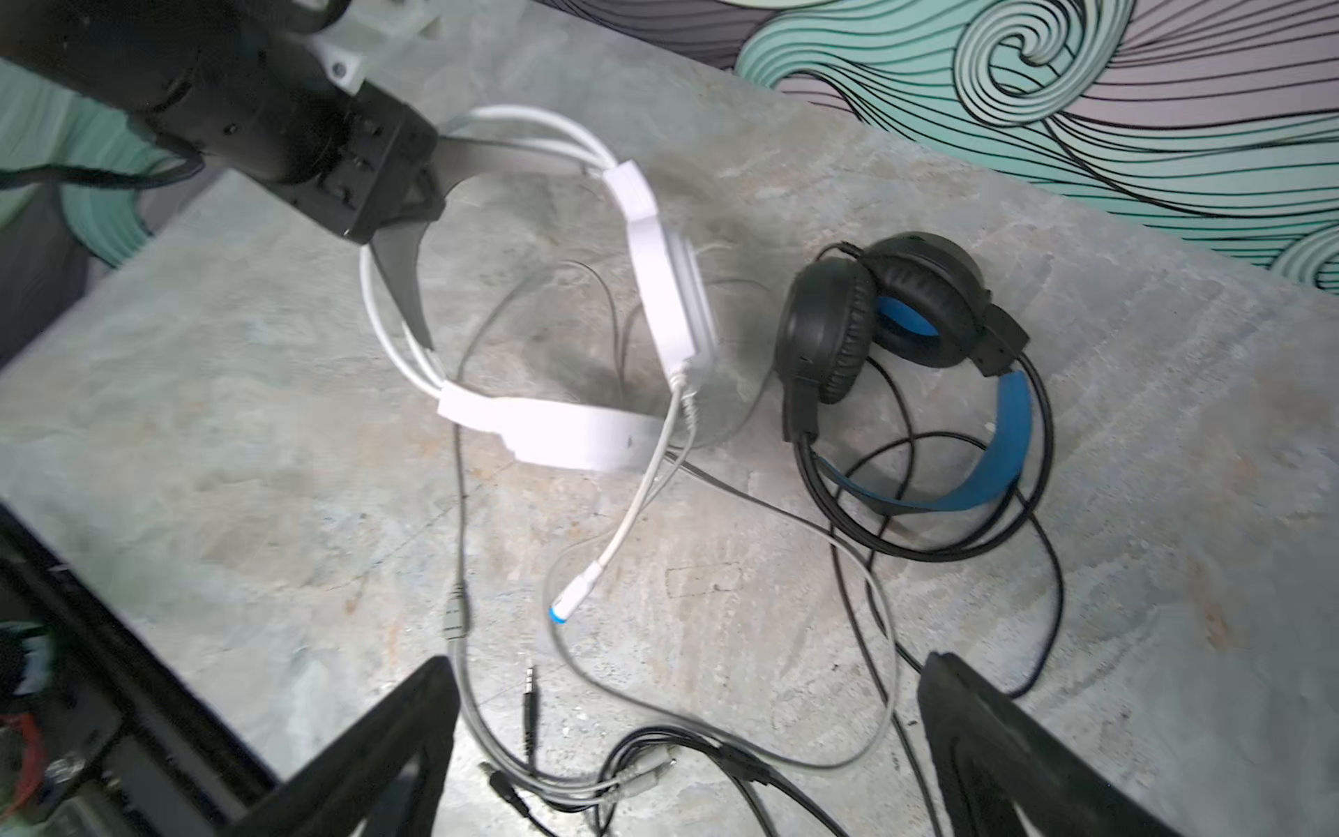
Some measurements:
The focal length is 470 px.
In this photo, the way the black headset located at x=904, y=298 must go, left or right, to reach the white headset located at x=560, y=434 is left.
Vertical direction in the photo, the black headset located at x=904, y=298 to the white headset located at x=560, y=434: down.
